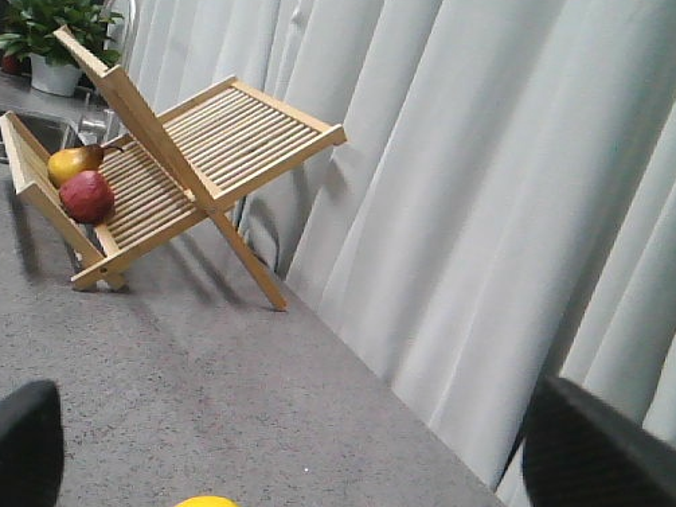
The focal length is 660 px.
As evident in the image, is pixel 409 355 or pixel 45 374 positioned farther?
pixel 409 355

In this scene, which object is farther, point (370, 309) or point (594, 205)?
point (370, 309)

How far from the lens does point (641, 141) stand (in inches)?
24.49

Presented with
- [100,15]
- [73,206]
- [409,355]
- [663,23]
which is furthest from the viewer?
[100,15]

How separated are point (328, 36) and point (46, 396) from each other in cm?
96.4

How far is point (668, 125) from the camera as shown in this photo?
1.823 feet

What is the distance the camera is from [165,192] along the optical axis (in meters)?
0.91

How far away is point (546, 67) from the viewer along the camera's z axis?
718 mm

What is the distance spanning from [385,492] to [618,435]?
21.57 inches

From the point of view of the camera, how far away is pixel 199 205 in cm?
82.6

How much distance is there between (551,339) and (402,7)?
1.548 ft

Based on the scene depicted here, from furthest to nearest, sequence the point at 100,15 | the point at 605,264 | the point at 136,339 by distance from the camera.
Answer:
the point at 100,15
the point at 136,339
the point at 605,264

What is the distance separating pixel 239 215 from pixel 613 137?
28.39 inches

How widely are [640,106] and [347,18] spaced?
19.34 inches

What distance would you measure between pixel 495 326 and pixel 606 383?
14.1cm

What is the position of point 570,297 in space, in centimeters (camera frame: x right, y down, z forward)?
(22.5, 4.3, 65.5)

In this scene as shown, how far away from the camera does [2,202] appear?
1001 mm

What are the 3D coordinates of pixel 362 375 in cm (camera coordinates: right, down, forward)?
(3.0, 15.2, 82.0)

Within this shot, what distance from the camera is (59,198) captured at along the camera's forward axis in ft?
3.00

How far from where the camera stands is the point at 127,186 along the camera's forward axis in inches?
38.54

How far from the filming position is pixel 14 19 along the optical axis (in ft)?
6.57

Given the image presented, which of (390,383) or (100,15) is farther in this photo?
(100,15)

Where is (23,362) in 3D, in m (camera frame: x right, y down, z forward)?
(-0.299, 0.103, 0.616)
